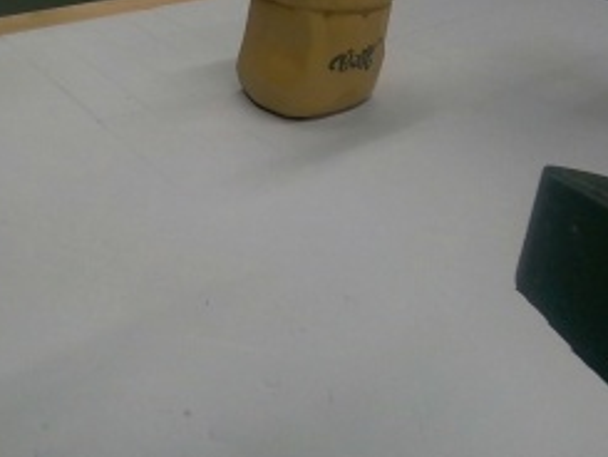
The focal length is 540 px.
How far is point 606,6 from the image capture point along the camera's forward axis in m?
0.540

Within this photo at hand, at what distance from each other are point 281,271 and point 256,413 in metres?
0.061

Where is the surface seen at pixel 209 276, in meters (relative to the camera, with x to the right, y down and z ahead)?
(-0.035, 0.018, 0.196)

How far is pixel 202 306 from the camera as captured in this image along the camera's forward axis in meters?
0.184

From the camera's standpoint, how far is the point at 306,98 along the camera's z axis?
0.289 metres

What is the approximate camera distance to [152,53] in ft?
1.159

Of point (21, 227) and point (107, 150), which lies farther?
point (107, 150)

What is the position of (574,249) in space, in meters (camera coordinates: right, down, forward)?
(0.037, 0.003, 0.082)

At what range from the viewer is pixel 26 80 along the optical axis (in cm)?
30.2

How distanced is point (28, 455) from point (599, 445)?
0.523 ft

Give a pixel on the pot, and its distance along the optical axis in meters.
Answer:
(321, 31), 0.271 meters

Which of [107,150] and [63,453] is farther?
[107,150]

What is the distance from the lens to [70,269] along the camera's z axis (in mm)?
189

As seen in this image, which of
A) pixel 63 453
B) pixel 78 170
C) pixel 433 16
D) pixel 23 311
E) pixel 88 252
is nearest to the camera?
pixel 63 453

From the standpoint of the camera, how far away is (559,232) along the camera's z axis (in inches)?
3.30

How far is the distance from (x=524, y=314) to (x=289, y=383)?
0.093 m

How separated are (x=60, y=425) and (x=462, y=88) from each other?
311 millimetres

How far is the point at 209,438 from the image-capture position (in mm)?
147
